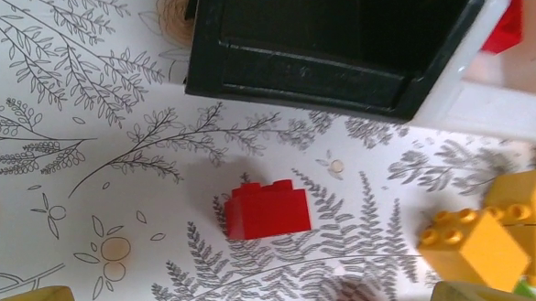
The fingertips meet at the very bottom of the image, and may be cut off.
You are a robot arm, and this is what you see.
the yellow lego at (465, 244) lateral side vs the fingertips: right
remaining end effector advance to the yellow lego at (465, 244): 8 centimeters
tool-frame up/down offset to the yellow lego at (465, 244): down 4 centimeters
